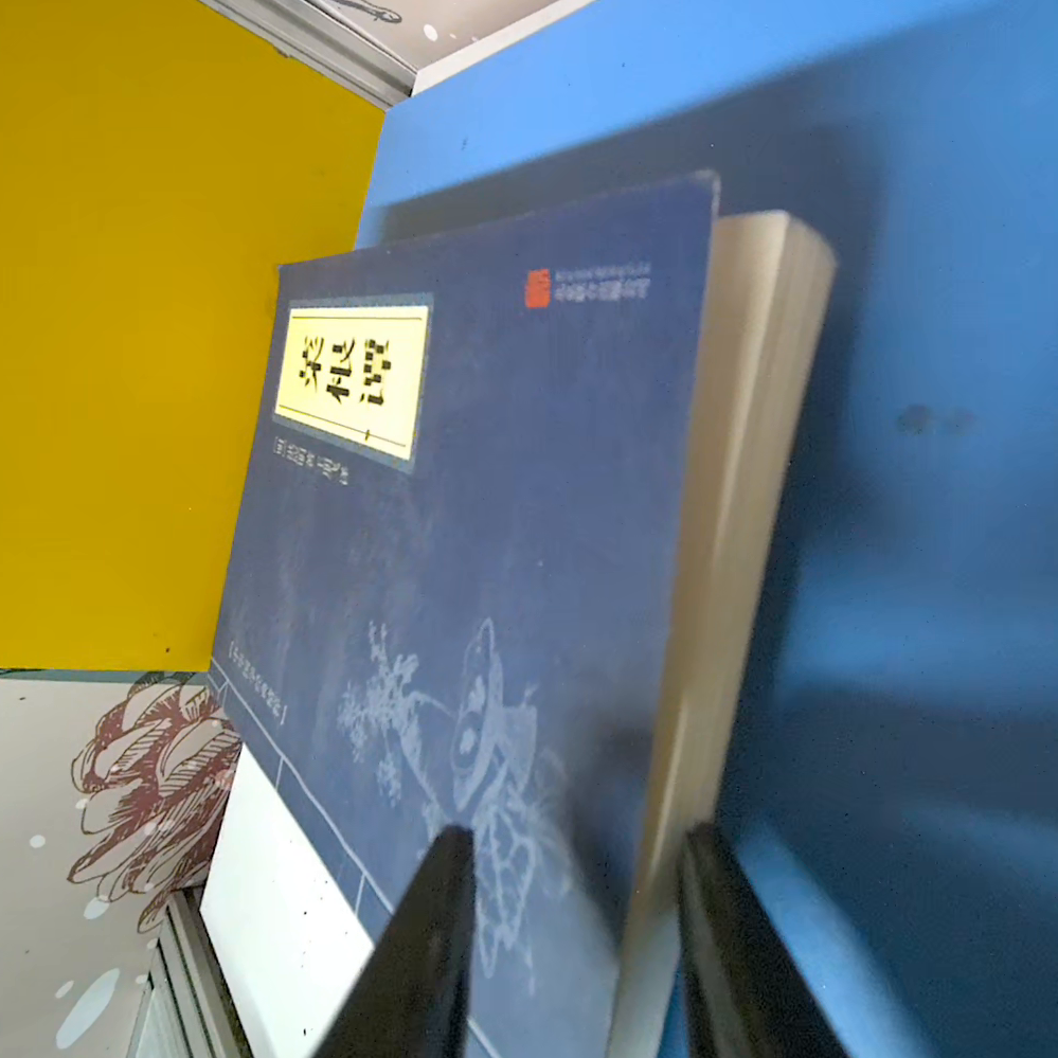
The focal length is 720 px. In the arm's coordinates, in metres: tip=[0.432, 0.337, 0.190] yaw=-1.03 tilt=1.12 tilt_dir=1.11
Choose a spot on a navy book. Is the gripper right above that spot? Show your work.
Navy book: pixel (498, 486)
Going straight down, the gripper lands at: (568, 859)
Offset right in the picture ≈ -0.013 m
Offset up in the picture ≈ 0.051 m
Picture right, in the arm's axes = (cos(yaw), sin(yaw)) = (cos(-1.03), sin(-1.03)) = (0.515, -0.857)
Picture up, in the arm's axes = (-sin(yaw), cos(yaw)) = (0.857, 0.515)
Move = offset right × picture right + offset up × picture up = -0.013 × (0.515, -0.857) + 0.051 × (0.857, 0.515) = (0.037, 0.037) m
Goal = tip + move = (0.432, 0.337) + (0.037, 0.037) = (0.469, 0.374) m
Length of the move = √(0.037² + 0.037²) = 0.052 m
Lined up (within 0.02 m)? 0.052 ≥ 0.02, so no
